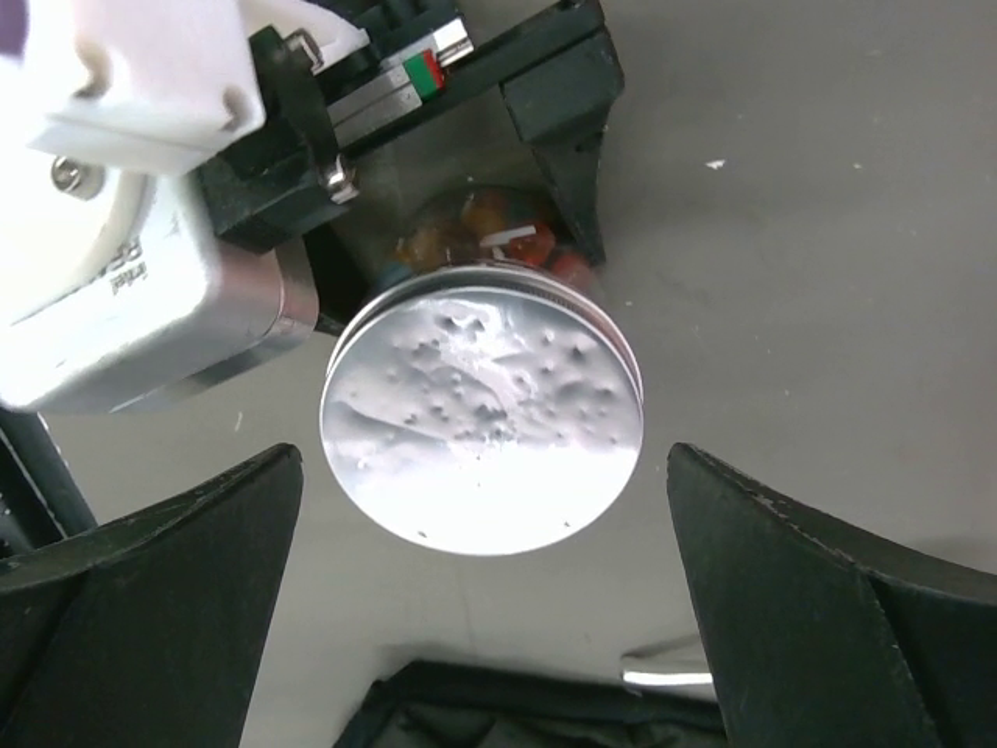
1. Would a 4 centimetres slot accommodate the dimpled round silver metal lid widthwise?
No.
2. Give the depth of the dimpled round silver metal lid relative to the camera. Round it.
~16 centimetres.
